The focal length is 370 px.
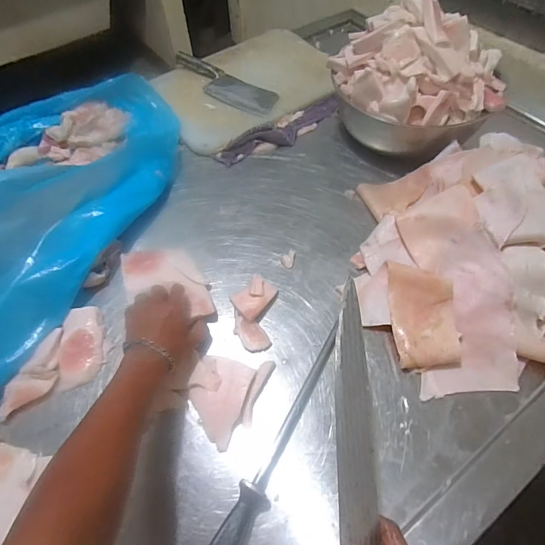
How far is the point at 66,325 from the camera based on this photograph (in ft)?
1.870

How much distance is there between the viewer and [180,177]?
752mm

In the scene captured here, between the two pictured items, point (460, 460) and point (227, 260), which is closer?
point (460, 460)

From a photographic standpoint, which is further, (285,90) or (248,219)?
(285,90)

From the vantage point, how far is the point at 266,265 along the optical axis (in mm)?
632

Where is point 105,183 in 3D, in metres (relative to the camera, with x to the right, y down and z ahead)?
(-0.292, -0.155, 0.646)

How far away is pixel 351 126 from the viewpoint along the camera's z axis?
0.751 metres

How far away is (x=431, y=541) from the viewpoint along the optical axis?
0.413 m

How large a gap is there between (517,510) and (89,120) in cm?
151.3

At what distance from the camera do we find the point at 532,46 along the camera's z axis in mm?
1157

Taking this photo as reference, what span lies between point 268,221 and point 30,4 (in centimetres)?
177.9

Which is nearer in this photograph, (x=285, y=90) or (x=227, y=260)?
(x=227, y=260)

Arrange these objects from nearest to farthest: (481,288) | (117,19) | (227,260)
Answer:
(481,288)
(227,260)
(117,19)

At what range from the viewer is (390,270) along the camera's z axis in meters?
0.566

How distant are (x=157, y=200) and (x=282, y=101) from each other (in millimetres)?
382

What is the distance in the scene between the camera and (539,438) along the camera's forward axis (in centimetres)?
47.3

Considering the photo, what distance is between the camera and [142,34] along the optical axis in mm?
2042

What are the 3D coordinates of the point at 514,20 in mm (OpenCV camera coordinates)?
(762, -795, 1165)

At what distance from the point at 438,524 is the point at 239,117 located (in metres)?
0.795

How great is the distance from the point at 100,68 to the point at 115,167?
1.887 m

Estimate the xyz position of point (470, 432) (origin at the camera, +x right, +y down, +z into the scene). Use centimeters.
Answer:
(26.3, 21.2, 49.0)

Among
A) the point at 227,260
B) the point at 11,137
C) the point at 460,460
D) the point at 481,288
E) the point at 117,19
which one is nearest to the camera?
the point at 460,460

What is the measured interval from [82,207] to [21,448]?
14.32 inches
